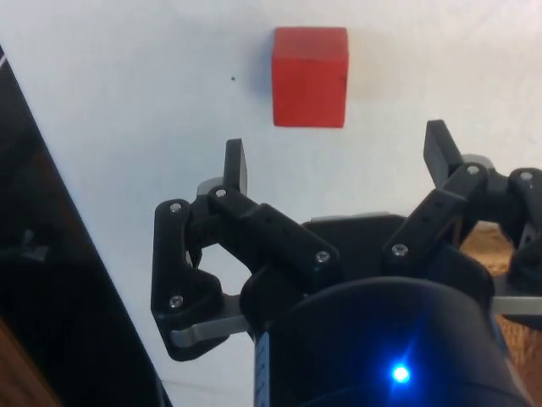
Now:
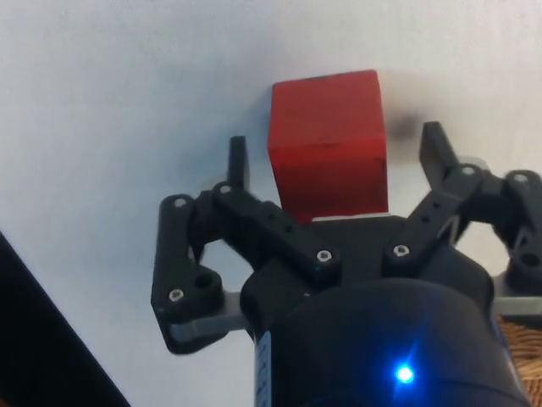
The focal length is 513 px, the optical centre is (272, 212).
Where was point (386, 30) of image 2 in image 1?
out of view
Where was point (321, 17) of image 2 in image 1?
out of view
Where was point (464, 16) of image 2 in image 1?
out of view
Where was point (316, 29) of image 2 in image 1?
out of view
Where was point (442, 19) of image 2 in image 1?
out of view
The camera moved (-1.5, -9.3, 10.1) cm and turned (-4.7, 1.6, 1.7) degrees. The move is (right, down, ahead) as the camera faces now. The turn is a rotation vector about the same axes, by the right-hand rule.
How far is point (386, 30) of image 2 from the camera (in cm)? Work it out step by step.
In image 1: out of view, so can't triangulate
Estimated depth: about 22.3 cm
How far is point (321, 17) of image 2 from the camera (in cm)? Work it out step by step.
In image 1: out of view, so can't triangulate
Estimated depth: about 22.0 cm
